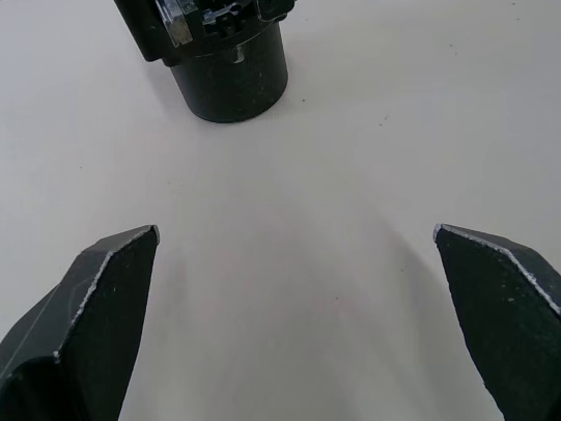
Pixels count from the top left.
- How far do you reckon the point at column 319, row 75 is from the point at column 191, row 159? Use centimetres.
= 6.6
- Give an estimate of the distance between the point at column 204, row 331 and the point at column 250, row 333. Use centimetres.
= 1.4
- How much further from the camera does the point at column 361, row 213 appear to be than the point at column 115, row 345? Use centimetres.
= 6.4
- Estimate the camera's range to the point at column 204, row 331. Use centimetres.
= 11.9
